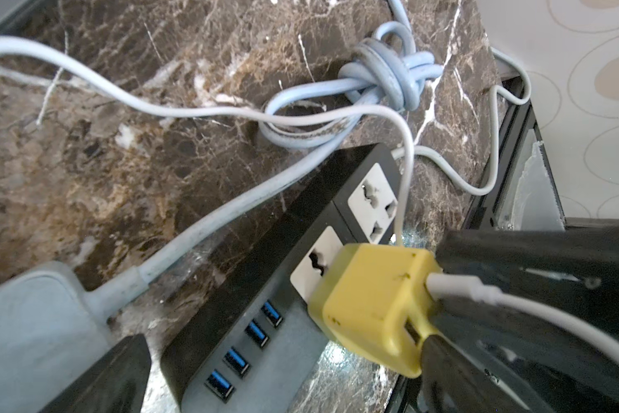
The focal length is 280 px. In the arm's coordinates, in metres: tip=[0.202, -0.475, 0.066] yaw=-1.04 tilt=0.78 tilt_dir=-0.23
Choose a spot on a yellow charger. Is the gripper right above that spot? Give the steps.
Yellow charger: at (372, 302)
Spot straight below the gripper: (250, 327)
Offset right in the image: about 0.035 m
Offset up in the image: about 0.012 m
Image right, in the arm's axes = (cos(yaw), sin(yaw)) = (cos(-1.04), sin(-1.04)) = (0.506, -0.862)
Image up, in the arm's axes = (-sin(yaw), cos(yaw)) = (0.862, 0.506)
Move = offset right * image right + offset up * image up = 0.035 * (0.506, -0.862) + 0.012 * (0.862, 0.506) = (0.028, -0.024) m
Goal = tip + move = (0.202, -0.475) + (0.028, -0.024) = (0.230, -0.499) m
Length of the move = sqrt(0.028^2 + (-0.024)^2) = 0.037 m
Lined up (within 0.02 m)? 0.037 >= 0.02, so no
